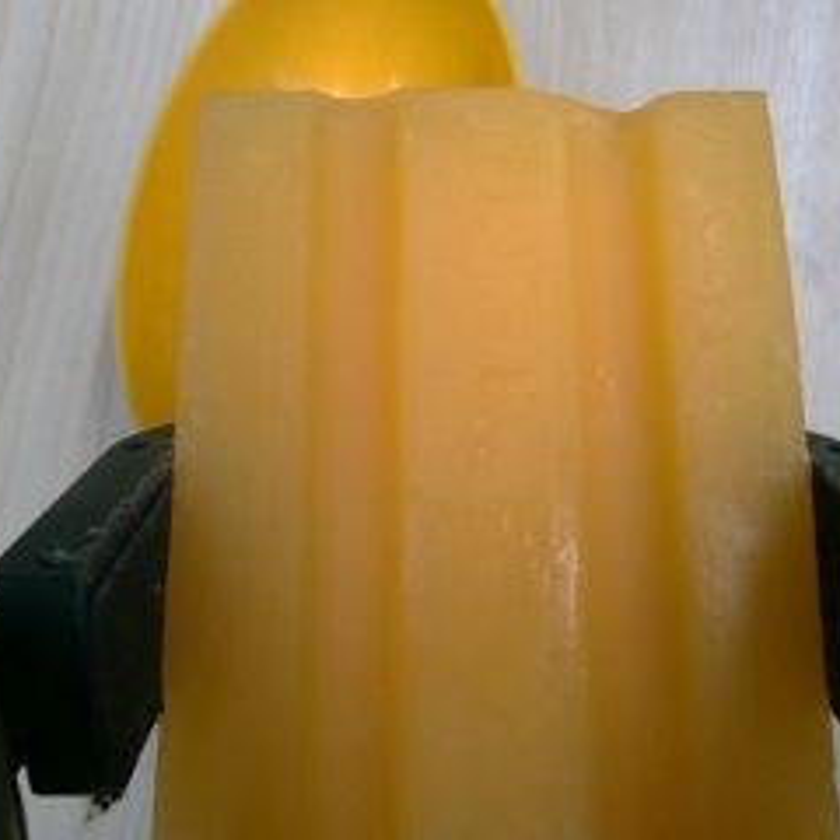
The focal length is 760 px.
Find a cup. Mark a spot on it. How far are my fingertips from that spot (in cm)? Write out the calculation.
Where the fingertips would meet: at (474, 470), depth ~ 11.4 cm
Cup: at (491, 435), depth ~ 7.8 cm
Ahead = object depth - fingertip depth = 7.8 - 11.4 = -3.6 cm
Right of the fingertips ~ -0.1 cm
Down from the fingertips ~ -0.6 cm
Straight-line distance = sqrt(ahead**2 + right**2 + down**2) = sqrt((-3.6)**2 + (-0.1)**2 + (-0.6)**2) = 3.7 cm
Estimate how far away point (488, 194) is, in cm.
8.2
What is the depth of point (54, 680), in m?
0.066
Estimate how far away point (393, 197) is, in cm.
8.3
